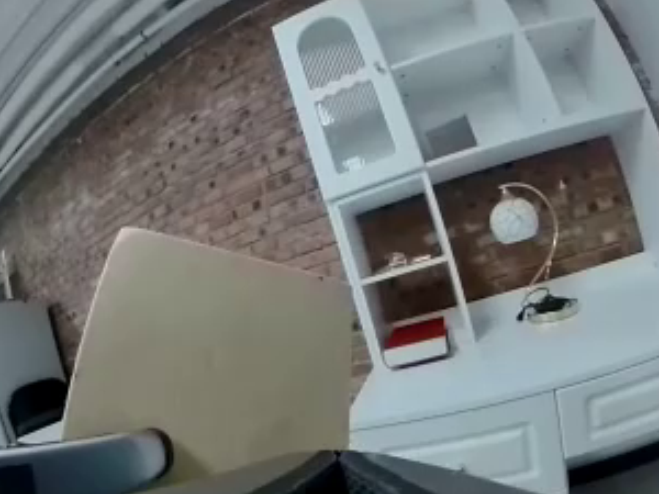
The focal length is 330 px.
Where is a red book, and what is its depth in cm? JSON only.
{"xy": [411, 345], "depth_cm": 83.0}
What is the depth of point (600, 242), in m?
1.007
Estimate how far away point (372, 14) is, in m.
0.956
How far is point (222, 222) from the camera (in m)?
1.401
